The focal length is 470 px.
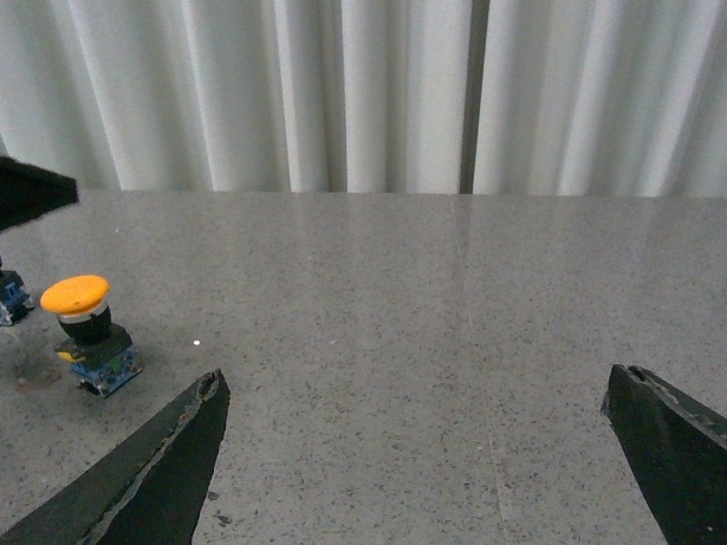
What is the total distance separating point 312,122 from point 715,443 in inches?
25.33

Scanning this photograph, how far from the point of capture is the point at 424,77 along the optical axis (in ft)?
2.02

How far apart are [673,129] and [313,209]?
1.571 ft

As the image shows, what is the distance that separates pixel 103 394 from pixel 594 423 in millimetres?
325

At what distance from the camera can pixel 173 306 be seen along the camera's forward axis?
1.379 ft

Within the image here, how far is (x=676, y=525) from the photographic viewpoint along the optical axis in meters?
0.08

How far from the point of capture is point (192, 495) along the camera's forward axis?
84 millimetres

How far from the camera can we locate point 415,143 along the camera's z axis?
66.9 centimetres

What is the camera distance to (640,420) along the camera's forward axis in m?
0.09

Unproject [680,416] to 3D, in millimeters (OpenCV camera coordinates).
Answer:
(54, 25, 79)

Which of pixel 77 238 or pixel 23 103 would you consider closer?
pixel 77 238

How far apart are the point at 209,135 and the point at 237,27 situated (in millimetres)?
143

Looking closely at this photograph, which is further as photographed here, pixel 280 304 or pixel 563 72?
pixel 563 72

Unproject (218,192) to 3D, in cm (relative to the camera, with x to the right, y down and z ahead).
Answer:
(-20.9, -11.6, 67.7)

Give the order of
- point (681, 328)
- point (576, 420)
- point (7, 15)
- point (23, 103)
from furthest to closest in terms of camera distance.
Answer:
point (23, 103), point (7, 15), point (681, 328), point (576, 420)

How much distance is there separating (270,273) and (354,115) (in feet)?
0.94

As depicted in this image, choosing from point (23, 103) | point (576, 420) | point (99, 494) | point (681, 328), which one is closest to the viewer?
point (99, 494)

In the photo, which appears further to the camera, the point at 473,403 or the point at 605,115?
the point at 605,115

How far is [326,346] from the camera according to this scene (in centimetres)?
36.9

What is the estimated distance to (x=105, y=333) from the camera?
0.31 metres

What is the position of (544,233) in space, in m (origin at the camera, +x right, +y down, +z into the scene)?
(0.209, -0.045, 0.543)

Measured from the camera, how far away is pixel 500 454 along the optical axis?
0.910ft

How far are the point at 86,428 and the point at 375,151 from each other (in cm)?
49.7
